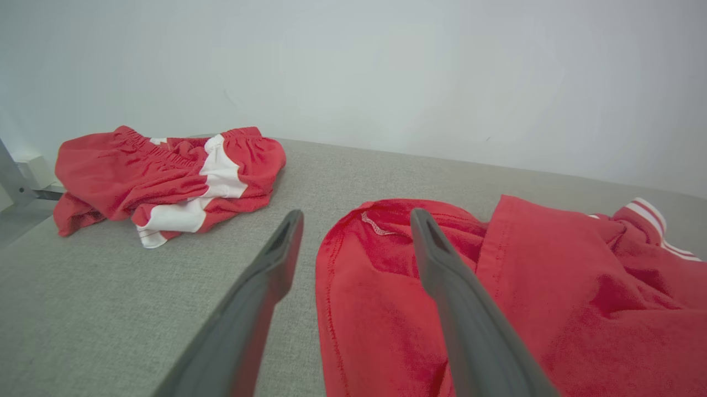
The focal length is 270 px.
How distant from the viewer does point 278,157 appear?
0.319m

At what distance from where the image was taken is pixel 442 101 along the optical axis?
0.570m

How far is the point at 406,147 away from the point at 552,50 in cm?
33.9

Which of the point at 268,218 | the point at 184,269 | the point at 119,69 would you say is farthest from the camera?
the point at 119,69

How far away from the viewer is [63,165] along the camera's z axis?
9.82 inches

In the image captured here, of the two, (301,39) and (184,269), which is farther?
(301,39)

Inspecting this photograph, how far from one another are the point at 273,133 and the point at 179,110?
226 mm

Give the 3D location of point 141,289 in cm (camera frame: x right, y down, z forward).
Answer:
(-16.3, 6.0, 19.7)

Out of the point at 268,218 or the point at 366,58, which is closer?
the point at 268,218

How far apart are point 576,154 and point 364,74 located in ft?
1.734

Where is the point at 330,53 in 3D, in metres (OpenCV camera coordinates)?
(-0.050, -0.322, 0.536)

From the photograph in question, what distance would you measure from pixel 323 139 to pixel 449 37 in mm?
330

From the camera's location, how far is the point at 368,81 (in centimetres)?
55.8

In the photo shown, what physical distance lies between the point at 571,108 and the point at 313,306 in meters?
0.684

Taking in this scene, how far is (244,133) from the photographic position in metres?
0.327

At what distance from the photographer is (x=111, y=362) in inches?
6.20

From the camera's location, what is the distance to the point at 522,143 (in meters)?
0.604

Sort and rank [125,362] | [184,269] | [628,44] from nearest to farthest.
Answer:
[125,362]
[184,269]
[628,44]

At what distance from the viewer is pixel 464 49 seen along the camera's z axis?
0.516 metres

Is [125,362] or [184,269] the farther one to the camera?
[184,269]

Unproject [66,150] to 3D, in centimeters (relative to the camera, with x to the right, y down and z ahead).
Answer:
(-30.2, -6.3, 26.2)

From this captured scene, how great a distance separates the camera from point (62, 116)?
0.626 metres

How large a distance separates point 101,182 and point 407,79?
20.85 inches
